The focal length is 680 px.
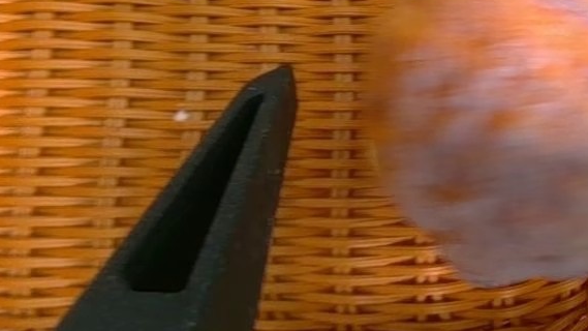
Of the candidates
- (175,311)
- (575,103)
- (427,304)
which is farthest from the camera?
(427,304)

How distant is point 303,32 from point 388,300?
3.34 inches

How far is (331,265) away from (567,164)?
0.09 metres

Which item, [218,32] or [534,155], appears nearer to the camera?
[534,155]

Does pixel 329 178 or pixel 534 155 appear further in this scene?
pixel 329 178

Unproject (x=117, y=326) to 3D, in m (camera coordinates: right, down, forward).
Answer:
(-0.019, 0.018, 0.083)

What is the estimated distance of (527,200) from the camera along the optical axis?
5.12 inches

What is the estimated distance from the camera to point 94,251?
0.21 metres

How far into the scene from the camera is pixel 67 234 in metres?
0.21

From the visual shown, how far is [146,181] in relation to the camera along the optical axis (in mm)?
213

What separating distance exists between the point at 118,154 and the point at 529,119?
0.429ft

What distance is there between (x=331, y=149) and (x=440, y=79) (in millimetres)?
76

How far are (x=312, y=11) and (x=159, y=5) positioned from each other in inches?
1.83

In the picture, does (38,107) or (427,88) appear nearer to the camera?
(427,88)

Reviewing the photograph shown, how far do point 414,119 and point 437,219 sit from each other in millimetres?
22

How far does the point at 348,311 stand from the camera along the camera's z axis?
20.3cm

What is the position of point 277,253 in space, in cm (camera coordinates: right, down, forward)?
(-0.4, 2.6, 20.6)

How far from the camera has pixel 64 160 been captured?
216mm

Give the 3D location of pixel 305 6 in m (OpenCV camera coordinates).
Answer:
(0.004, -0.049, 0.208)

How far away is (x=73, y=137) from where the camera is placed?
0.22 meters

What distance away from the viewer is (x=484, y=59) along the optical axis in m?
0.13

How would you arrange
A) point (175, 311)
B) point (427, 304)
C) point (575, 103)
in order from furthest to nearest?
1. point (427, 304)
2. point (575, 103)
3. point (175, 311)

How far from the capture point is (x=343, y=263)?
20.3 centimetres
